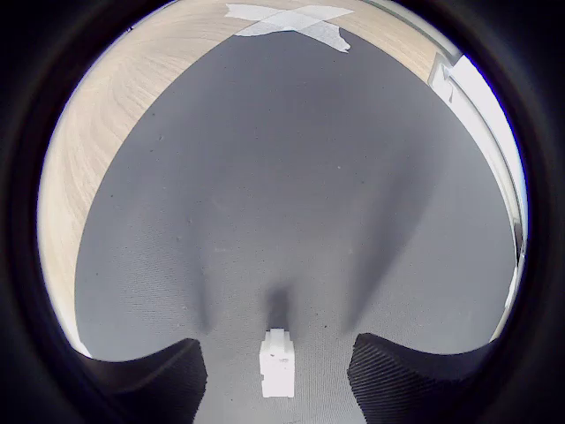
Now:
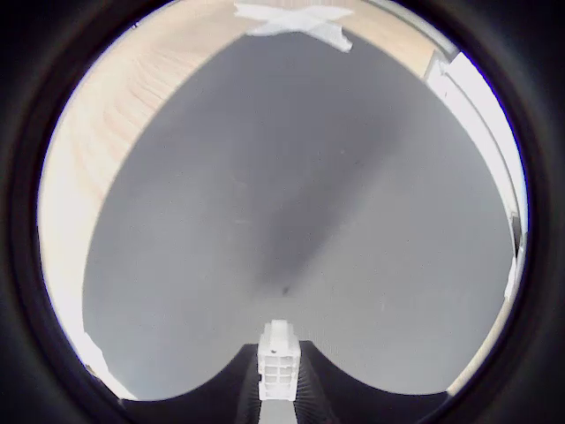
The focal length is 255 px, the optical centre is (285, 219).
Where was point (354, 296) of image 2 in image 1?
[353, 326]
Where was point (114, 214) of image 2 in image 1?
[97, 233]
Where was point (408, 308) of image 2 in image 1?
[410, 334]
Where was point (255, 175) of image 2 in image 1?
[241, 196]
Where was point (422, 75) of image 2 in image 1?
[426, 79]
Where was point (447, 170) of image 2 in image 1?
[454, 183]
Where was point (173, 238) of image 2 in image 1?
[155, 263]
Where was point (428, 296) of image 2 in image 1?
[431, 319]
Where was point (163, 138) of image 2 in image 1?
[144, 152]
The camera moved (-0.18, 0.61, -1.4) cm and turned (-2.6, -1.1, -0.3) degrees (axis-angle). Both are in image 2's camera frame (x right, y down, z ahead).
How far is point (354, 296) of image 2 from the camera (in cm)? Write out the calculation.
Match in image 1: (353, 326)
Lens distortion: too large to triangulate
Depth by eye: about 11.3 cm
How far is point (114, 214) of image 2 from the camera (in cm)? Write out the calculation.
Match in image 1: (97, 233)
Lens distortion: too large to triangulate
Depth by eye: about 11.1 cm
